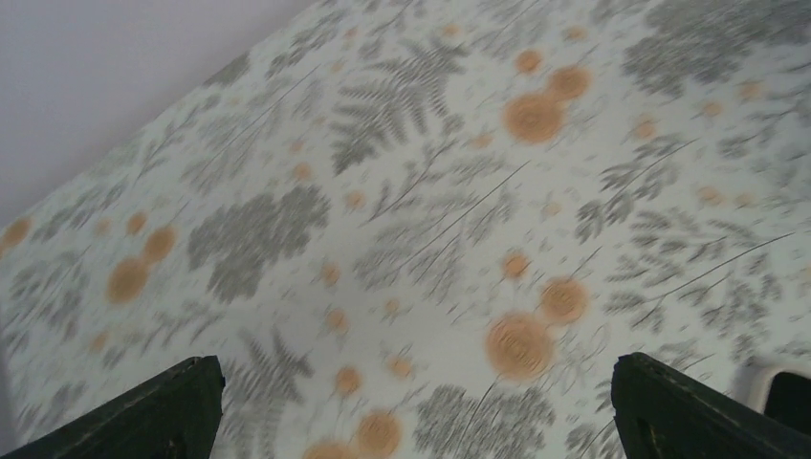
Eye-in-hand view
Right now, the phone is two hundred thirty-five millimetres from the gripper tips.
